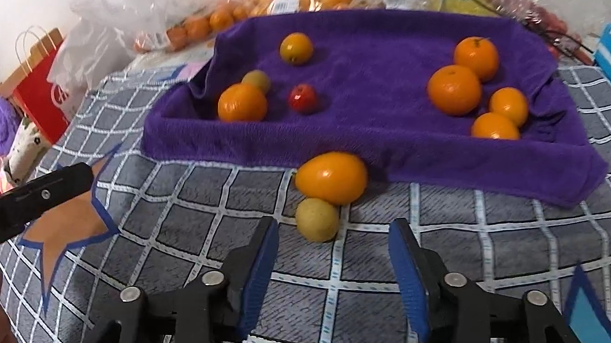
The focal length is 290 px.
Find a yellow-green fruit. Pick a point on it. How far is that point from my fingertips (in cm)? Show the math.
Where the fingertips would meet: at (335, 230), depth ≈ 12.9 cm
Yellow-green fruit: at (318, 220), depth ≈ 15.0 cm
Ahead = object depth - fingertip depth = 15.0 - 12.9 = 2.1 cm
Right of the fingertips ≈ -0.9 cm
Down from the fingertips ≈ 0.0 cm
Total distance = √(ahead² + right² + down²) = √(2.1² + (-0.9)² + 0.0²) = 2.3 cm
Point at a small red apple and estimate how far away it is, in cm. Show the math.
Pixel: (302, 98)
Opposite edges: (303, 83), (303, 113)
Size in pixels = 113 - 83 = 30 px
Actual size ≈ 2.4 cm
Depth = focal length × actual size / size in pixels = 290 × 2.4 / 30 = 23.2 cm
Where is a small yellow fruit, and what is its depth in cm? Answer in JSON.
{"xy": [256, 77], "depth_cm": 24.1}
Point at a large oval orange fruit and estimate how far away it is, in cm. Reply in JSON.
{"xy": [455, 90], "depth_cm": 19.3}
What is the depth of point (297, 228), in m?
0.166
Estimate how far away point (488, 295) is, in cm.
6.9
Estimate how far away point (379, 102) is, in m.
0.230
